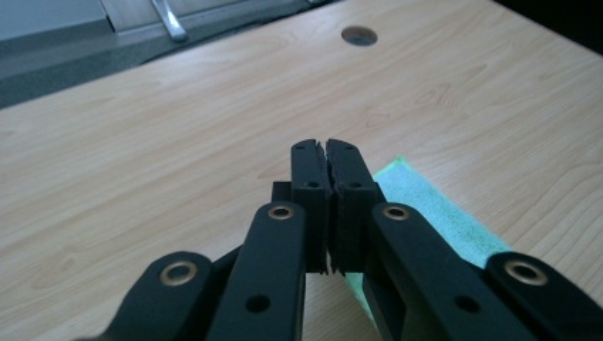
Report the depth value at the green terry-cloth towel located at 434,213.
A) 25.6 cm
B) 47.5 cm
A
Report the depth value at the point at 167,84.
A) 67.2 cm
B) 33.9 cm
B
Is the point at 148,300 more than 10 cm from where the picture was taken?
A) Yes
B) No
B
